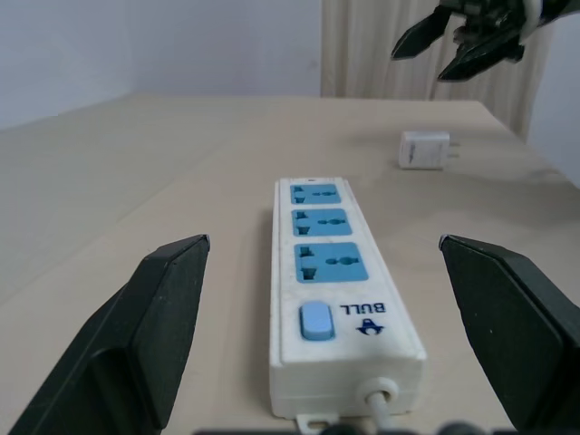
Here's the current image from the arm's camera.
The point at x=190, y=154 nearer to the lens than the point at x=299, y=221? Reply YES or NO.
NO.
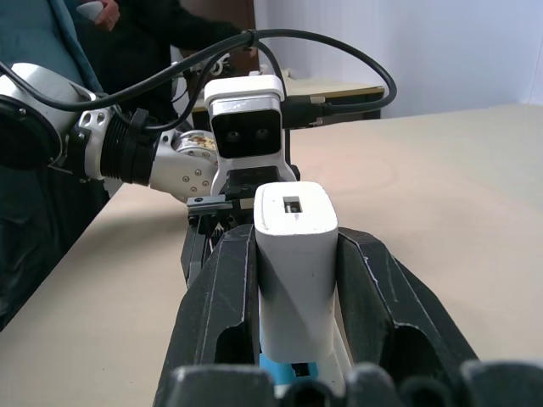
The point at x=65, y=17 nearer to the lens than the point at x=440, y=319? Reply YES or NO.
NO.
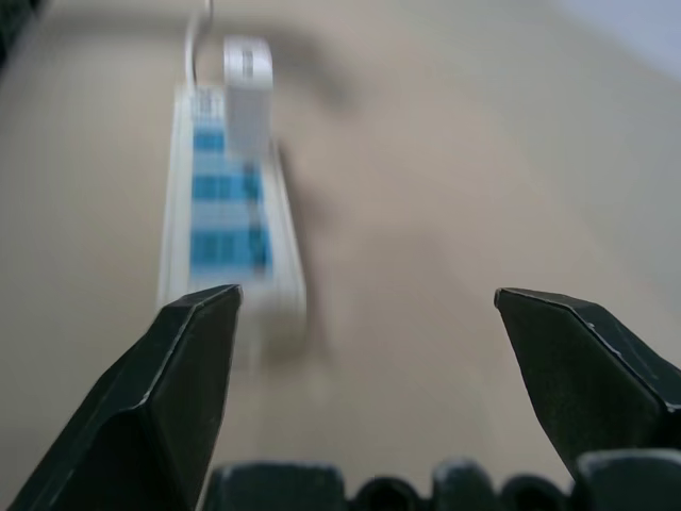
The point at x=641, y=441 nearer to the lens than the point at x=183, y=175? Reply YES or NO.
YES.
